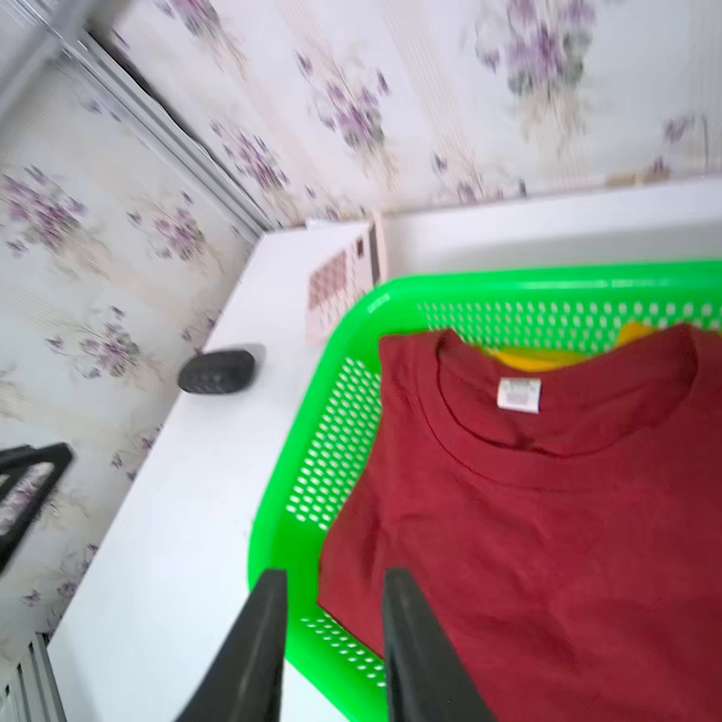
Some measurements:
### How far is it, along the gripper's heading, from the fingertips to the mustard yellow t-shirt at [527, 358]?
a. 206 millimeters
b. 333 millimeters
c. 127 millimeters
a.

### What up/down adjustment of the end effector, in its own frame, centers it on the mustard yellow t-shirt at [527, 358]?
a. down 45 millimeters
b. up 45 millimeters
a.

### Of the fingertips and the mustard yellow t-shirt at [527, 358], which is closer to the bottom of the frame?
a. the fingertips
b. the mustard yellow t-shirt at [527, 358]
a.

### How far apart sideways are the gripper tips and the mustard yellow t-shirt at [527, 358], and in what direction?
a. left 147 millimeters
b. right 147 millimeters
b.

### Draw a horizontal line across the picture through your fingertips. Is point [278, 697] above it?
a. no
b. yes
a.

